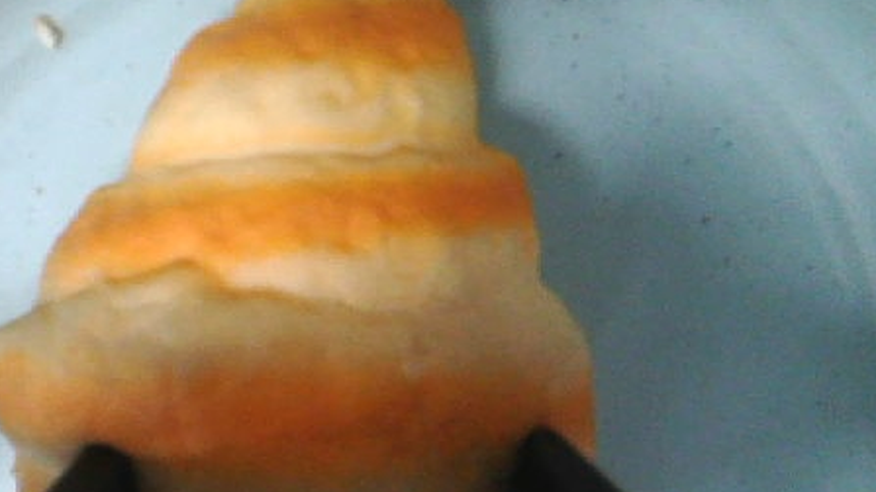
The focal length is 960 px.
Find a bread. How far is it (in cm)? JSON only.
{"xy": [300, 312], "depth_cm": 10.9}
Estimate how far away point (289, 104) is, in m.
0.119
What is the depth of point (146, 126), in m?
0.129
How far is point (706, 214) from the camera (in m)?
0.155
